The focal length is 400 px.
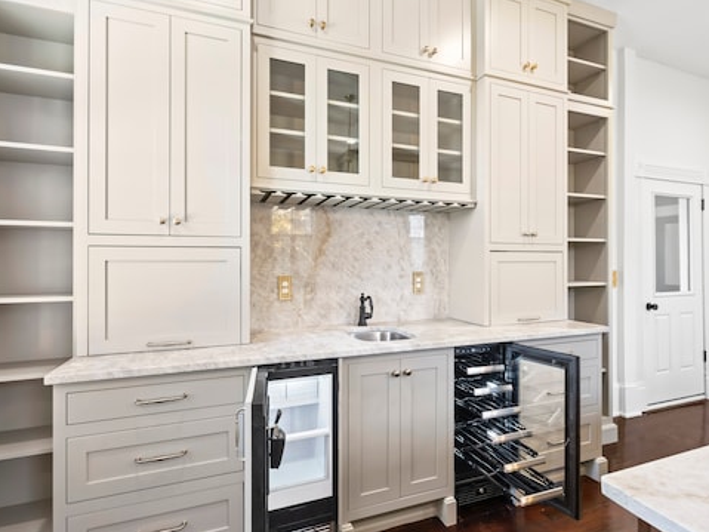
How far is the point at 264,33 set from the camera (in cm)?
207

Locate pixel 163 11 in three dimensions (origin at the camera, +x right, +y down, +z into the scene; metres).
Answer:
(-0.89, -1.19, 1.81)

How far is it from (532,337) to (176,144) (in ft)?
7.00

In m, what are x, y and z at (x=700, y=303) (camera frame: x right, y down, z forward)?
(3.52, 0.37, 4.12)

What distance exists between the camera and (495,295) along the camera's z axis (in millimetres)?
2591

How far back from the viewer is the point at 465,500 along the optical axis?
2258 mm

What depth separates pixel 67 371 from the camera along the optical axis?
153cm

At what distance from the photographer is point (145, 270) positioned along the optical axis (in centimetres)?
182

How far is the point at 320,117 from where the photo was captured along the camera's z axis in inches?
86.7

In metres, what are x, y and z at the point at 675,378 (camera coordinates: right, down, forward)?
(3.15, 1.10, 3.99)

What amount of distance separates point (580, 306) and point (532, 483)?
1777mm

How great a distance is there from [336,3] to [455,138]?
1.06 metres

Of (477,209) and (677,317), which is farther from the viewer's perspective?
(677,317)

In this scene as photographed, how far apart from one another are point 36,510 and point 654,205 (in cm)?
510

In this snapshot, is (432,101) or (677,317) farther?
(677,317)

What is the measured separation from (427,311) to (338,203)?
3.34ft

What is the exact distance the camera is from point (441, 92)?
2.50 meters

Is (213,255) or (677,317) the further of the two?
(677,317)

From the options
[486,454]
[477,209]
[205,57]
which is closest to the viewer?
[205,57]

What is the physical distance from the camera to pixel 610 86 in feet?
10.1

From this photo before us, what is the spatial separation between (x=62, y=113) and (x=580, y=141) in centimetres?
362

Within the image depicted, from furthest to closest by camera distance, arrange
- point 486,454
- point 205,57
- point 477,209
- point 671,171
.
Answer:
point 671,171 > point 477,209 > point 486,454 > point 205,57

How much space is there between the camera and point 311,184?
7.18 ft
